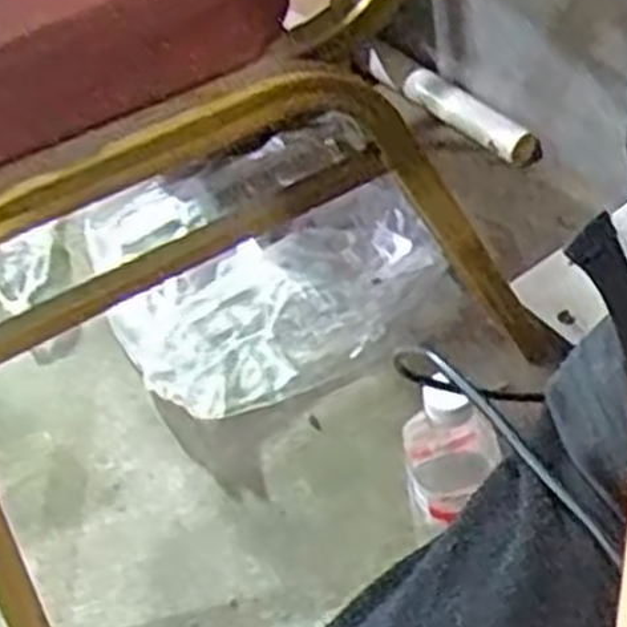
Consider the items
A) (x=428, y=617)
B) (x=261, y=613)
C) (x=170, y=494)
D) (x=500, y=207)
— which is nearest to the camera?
(x=428, y=617)

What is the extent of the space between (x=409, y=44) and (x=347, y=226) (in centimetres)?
25.6

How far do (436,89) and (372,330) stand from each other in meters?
0.366

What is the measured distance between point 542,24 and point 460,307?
0.328 meters

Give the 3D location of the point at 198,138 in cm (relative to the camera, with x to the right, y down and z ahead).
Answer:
(-6.2, -9.6, 60.3)

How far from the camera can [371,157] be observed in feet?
2.274

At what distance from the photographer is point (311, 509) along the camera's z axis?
2.906 ft

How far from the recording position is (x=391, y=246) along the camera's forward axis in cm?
107.2

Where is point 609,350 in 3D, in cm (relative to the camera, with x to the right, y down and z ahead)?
(10.6, 1.3, 35.9)

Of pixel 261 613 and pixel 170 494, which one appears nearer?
pixel 261 613

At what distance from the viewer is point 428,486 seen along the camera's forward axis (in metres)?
0.702

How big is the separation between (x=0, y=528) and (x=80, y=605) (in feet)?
0.637

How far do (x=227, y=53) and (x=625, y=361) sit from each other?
1.102ft

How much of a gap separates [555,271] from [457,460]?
323 mm

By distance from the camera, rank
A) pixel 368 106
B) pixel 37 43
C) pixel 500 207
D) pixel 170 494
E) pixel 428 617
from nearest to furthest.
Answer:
pixel 428 617 → pixel 37 43 → pixel 368 106 → pixel 170 494 → pixel 500 207

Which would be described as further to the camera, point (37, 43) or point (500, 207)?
point (500, 207)

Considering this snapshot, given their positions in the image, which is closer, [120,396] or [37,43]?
[37,43]

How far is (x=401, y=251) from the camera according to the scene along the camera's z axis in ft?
3.503

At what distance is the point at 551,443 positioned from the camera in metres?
0.340

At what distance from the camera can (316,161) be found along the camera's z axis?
1.197 m

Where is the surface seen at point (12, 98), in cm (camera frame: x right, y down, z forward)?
(-14.3, -10.2, 53.9)

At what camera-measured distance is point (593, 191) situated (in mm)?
1123

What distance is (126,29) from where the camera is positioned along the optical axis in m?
0.547
